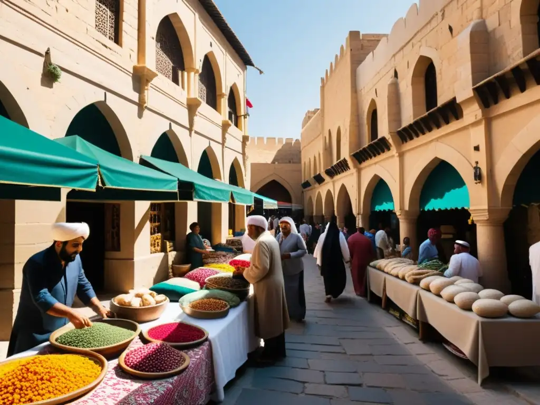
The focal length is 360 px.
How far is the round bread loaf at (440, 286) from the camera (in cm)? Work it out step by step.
Opposite edges: (431, 292), (450, 278)
Actual size ≈ 30.4 cm
Size in the image = √((450 − 431)² + (292 − 278)²) = 24 px
Distance = focal length × actual size / size in the image = 360 × 30.4 / 24 = 456.0 cm
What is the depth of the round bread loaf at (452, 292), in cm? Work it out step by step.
Opposite edges: (444, 299), (461, 286)
Actual size ≈ 25.1 cm
Size in the image = √((461 − 444)² + (299 − 286)²) = 21 px
Distance = focal length × actual size / size in the image = 360 × 25.1 / 21 = 430.3 cm
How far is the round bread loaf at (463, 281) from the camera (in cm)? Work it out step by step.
Opposite edges: (454, 283), (473, 281)
Actual size ≈ 25.3 cm
Size in the image = √((473 − 454)² + (283 − 281)²) = 19 px
Distance = focal length × actual size / size in the image = 360 × 25.3 / 19 = 479.4 cm
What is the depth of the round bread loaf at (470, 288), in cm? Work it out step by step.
Opposite edges: (454, 283), (481, 290)
Actual size ≈ 33.2 cm
Size in the image = √((481 − 454)² + (290 − 283)²) = 28 px
Distance = focal length × actual size / size in the image = 360 × 33.2 / 28 = 426.9 cm
